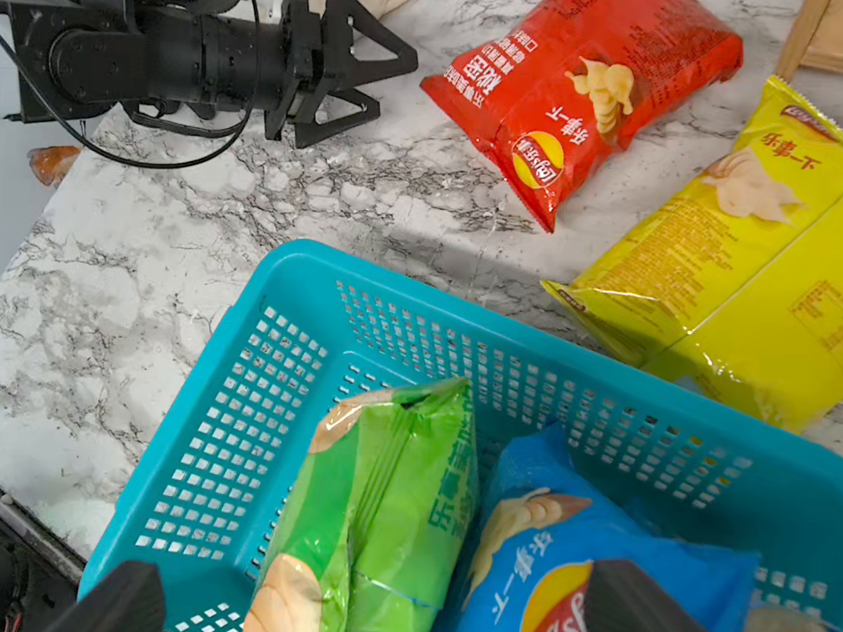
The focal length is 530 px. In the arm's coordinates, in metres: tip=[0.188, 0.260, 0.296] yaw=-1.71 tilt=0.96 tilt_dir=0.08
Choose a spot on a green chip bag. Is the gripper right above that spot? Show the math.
Green chip bag: at (348, 600)
Going straight down, the gripper lands at: (462, 586)
Offset right in the picture ≈ -0.035 m
Offset up in the picture ≈ -0.004 m
Picture right, in the arm's axes = (cos(yaw), sin(yaw)) = (cos(-1.71), sin(-1.71)) = (-0.139, -0.990)
Picture up, in the arm's axes = (-sin(yaw), cos(yaw)) = (0.990, -0.139)
Move = offset right · picture right + offset up · picture up = -0.035 · (-0.139, -0.990) + (-0.004) · (0.990, -0.139) = (0.001, 0.035) m
Goal = tip + move = (0.188, 0.260) + (0.001, 0.035) = (0.189, 0.295) m
Distance to move = √(0.001² + 0.035²) = 0.035 m
Lined up (within 0.02 m)? 0.035 ≥ 0.02, so no
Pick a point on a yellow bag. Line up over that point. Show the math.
Yellow bag: at (793, 266)
Going straight down, the gripper lands at: (462, 586)
Offset right in the picture ≈ 0.188 m
Offset up in the picture ≈ 0.154 m
Picture right, in the arm's axes = (cos(yaw), sin(yaw)) = (cos(-1.71), sin(-1.71)) = (-0.139, -0.990)
Picture up, in the arm's axes = (-sin(yaw), cos(yaw)) = (0.990, -0.139)
Move = offset right · picture right + offset up · picture up = 0.188 · (-0.139, -0.990) + 0.154 · (0.990, -0.139) = (0.126, -0.208) m
Goal = tip + move = (0.188, 0.260) + (0.126, -0.208) = (0.314, 0.052) m
Distance to move = √(0.126² + (-0.208)²) = 0.243 m
Lined up before the move (within 0.02 m)? 0.243 ≥ 0.02, so no
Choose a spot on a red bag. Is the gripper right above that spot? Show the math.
Red bag: at (620, 17)
Going straight down, the gripper lands at: (462, 586)
Offset right in the picture ≈ 0.134 m
Offset up in the picture ≈ 0.354 m
Picture right, in the arm's axes = (cos(yaw), sin(yaw)) = (cos(-1.71), sin(-1.71)) = (-0.139, -0.990)
Picture up, in the arm's axes = (-sin(yaw), cos(yaw)) = (0.990, -0.139)
Move = offset right · picture right + offset up · picture up = 0.134 · (-0.139, -0.990) + 0.354 · (0.990, -0.139) = (0.332, -0.182) m
Goal = tip + move = (0.188, 0.260) + (0.332, -0.182) = (0.520, 0.078) m
Distance to move = √(0.332² + (-0.182)²) = 0.379 m
Lined up (within 0.02 m)? 0.379 ≥ 0.02, so no
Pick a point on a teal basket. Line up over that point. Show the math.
Teal basket: at (332, 328)
Going straight down, the gripper lands at: (462, 586)
Offset right in the picture ≈ -0.105 m
Offset up in the picture ≈ 0.165 m
Picture right, in the arm's axes = (cos(yaw), sin(yaw)) = (cos(-1.71), sin(-1.71)) = (-0.139, -0.990)
Picture up, in the arm's axes = (-sin(yaw), cos(yaw)) = (0.990, -0.139)
Move = offset right · picture right + offset up · picture up = -0.105 · (-0.139, -0.990) + 0.165 · (0.990, -0.139) = (0.178, 0.081) m
Goal = tip + move = (0.188, 0.260) + (0.178, 0.081) = (0.366, 0.341) m
Distance to move = √(0.178² + 0.081²) = 0.196 m
Lined up before the move (within 0.02 m)? 0.196 ≥ 0.02, so no
